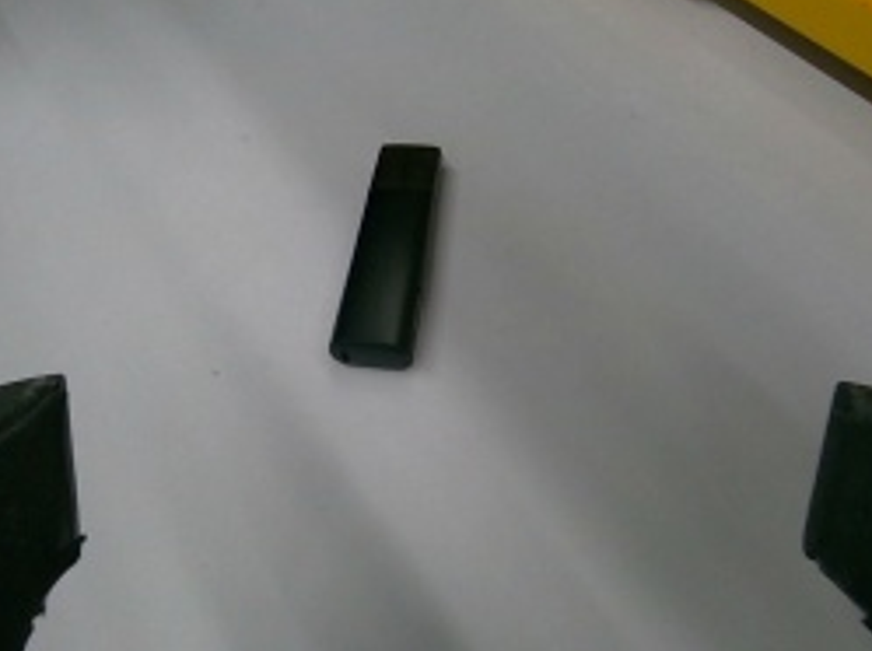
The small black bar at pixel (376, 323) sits 16.8 centimeters from the camera.
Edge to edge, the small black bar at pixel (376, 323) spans 1.7 centimeters.
